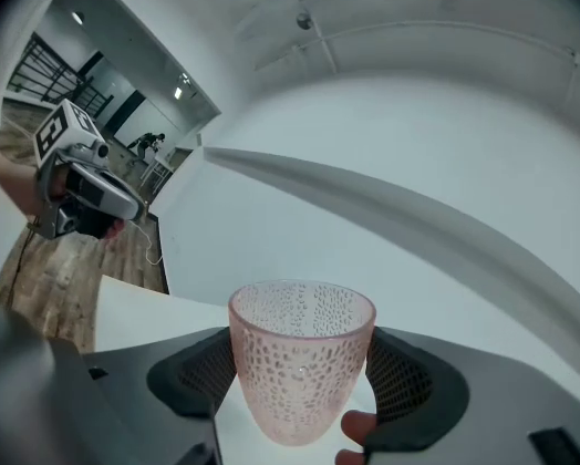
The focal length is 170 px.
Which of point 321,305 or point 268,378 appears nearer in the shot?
point 268,378

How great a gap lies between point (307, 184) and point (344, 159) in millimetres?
330

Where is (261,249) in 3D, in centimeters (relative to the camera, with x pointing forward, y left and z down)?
(97.3, 16.7, 10.0)

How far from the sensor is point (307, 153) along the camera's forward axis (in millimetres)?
952

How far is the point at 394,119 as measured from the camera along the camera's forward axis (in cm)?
76.0

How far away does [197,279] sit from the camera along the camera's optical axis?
1170mm

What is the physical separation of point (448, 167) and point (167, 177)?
5.265 m

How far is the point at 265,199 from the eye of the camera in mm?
1195

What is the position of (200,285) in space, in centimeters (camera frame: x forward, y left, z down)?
(111.6, 65.7, 37.5)

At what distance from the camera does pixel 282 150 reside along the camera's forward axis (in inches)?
43.96

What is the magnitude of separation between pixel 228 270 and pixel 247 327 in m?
1.067

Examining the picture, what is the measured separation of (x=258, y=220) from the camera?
1115 mm

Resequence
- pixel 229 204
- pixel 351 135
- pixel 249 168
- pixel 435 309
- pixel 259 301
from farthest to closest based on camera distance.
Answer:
pixel 249 168 > pixel 229 204 > pixel 351 135 > pixel 435 309 > pixel 259 301

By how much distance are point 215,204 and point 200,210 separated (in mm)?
253

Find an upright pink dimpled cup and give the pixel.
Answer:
(302,349)

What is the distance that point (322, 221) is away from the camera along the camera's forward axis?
853 millimetres

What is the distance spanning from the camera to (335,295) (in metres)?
0.098

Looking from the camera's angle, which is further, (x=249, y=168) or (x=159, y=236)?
(x=159, y=236)
